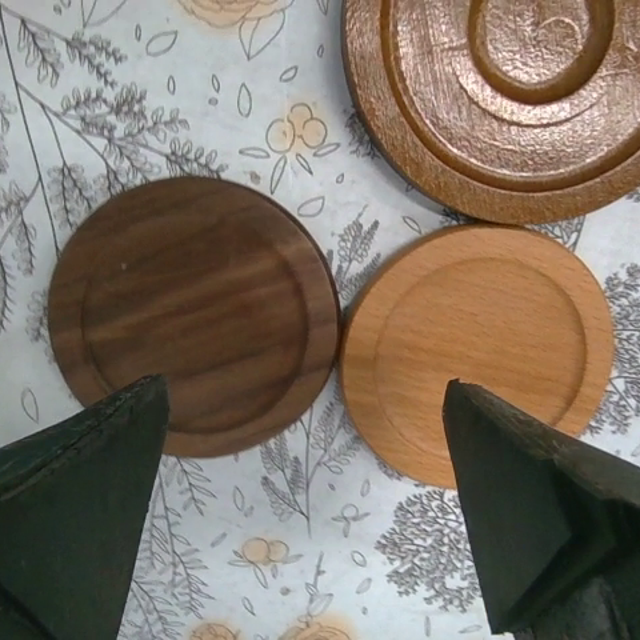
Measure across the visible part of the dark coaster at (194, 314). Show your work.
Real size ≈ 8.9 cm
Opposite edges: (70, 239), (322, 387)
Size in the image = √((322 - 70)² + (387 - 239)²) = 292 px
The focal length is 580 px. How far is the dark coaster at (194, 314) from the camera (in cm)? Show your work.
Depth = focal length × real size / size in the image = 580 × 8.9 / 292 = 17.7 cm
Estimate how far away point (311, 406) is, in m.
0.186
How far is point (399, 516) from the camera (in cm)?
20.6
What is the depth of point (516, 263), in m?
0.177
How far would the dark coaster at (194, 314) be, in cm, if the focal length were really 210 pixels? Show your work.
Depth = focal length × real size / size in the image = 210 × 8.9 / 292 = 6.4 cm
